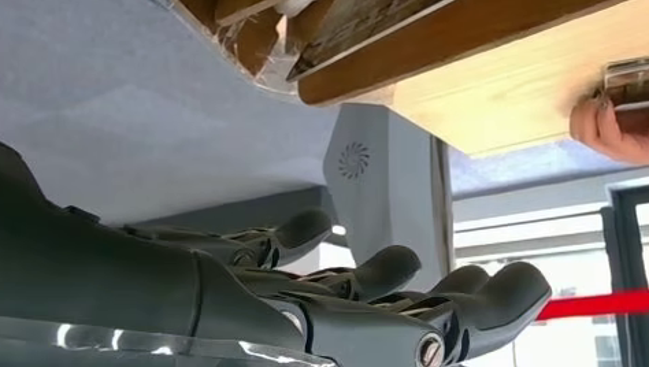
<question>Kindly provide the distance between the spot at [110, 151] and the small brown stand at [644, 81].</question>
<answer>274 cm.</answer>
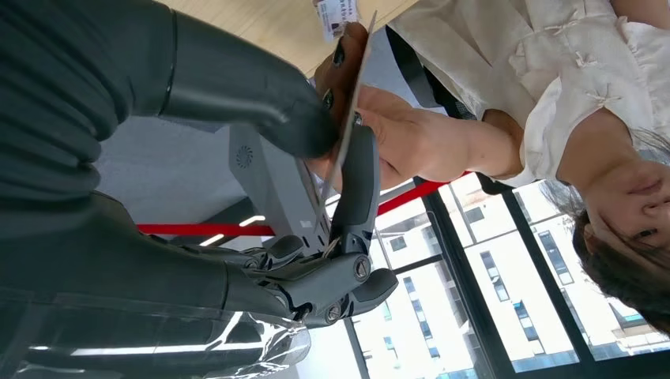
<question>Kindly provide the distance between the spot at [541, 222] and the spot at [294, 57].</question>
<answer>323 cm.</answer>
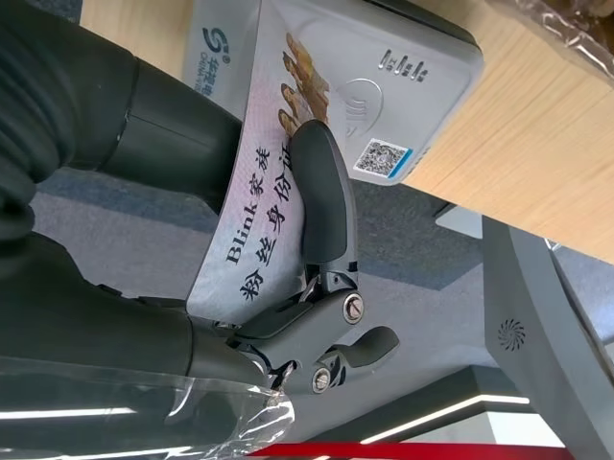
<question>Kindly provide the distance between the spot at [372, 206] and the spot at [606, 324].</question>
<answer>224 cm.</answer>
